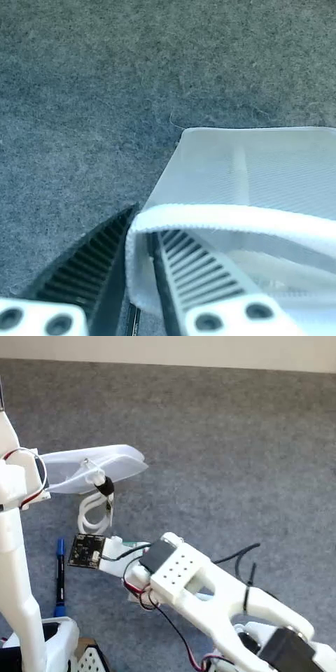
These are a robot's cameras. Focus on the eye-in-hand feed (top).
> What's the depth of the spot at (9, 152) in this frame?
11 in
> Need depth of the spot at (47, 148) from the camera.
11 in
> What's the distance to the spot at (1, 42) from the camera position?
11 in
